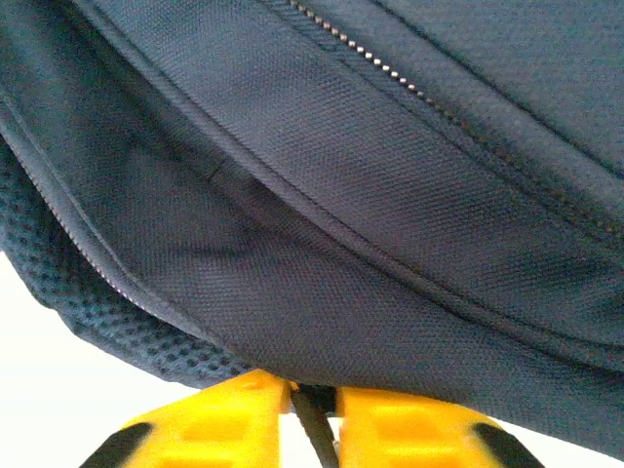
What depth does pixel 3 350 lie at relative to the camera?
0.675 feet

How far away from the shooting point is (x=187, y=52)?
0.08m

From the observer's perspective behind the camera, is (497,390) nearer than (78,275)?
Yes

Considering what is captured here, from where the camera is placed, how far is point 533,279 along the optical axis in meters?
0.07

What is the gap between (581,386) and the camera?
2.98 inches

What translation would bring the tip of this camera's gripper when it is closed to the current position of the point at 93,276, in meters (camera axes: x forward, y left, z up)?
(0.014, 0.064, 0.023)

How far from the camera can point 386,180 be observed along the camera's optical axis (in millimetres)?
73

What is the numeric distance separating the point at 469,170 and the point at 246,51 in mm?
49

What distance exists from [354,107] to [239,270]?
4.1 cm

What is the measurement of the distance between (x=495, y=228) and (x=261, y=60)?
0.183 feet

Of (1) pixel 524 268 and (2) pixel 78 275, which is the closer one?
(1) pixel 524 268

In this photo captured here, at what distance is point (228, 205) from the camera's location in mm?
91

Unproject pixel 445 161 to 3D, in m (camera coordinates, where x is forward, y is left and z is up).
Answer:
(0.070, -0.024, 0.013)

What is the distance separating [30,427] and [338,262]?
0.23 meters

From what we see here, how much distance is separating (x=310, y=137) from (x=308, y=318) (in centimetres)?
3.6

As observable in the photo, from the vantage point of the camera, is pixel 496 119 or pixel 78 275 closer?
pixel 496 119

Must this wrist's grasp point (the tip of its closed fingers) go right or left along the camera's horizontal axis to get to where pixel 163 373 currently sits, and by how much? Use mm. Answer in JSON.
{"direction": "left", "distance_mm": 43}

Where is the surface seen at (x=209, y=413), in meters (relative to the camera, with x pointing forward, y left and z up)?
(0.070, 0.019, -0.034)

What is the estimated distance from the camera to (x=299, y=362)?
0.08 m

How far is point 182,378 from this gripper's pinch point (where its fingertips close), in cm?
4.0

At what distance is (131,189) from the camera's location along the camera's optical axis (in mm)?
91

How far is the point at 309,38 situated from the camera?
0.07m

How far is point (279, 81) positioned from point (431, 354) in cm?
6.1

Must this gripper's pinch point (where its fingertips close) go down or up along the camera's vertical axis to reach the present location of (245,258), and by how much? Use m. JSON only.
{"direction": "up", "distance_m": 0.030}

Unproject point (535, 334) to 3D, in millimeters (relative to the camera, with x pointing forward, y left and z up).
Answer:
(77, -45, -21)
